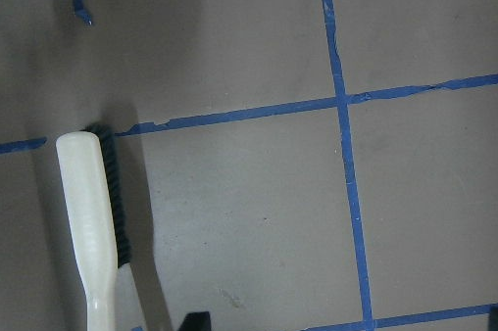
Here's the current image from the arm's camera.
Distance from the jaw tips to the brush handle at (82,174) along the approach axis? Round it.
Around 10 in to go.
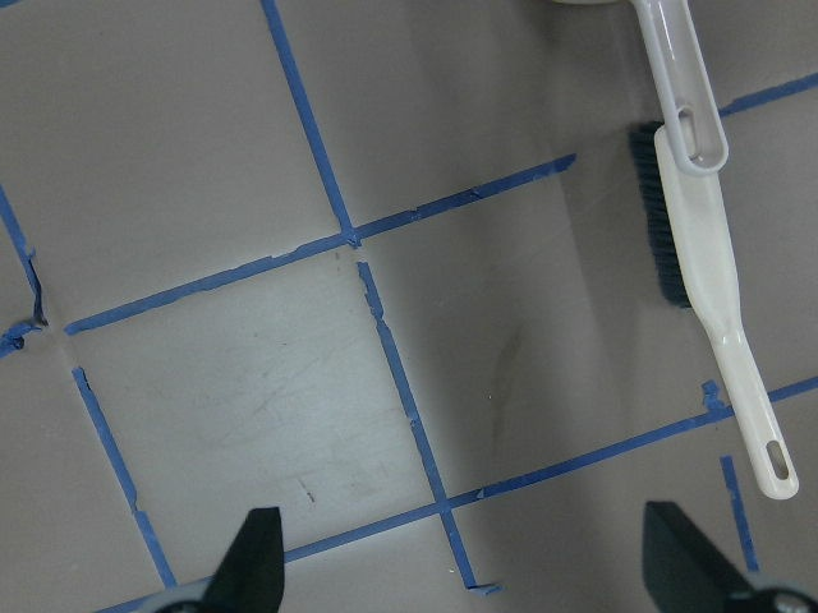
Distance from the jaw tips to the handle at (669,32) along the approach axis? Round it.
Around 10 in to go.
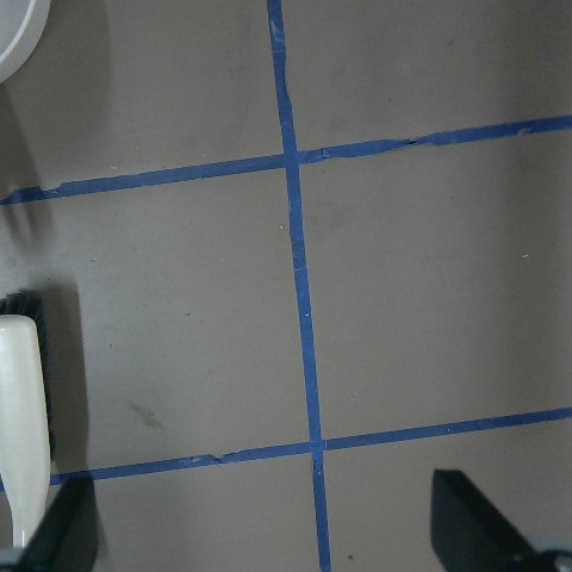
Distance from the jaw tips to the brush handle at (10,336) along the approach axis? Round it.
Around 9 in to go.
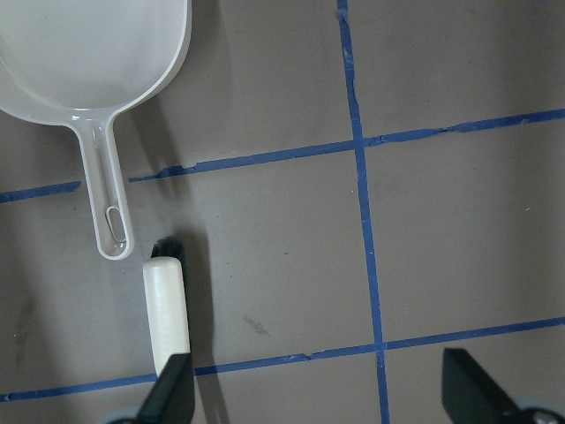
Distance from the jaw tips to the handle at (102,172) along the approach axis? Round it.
Around 9 in to go.
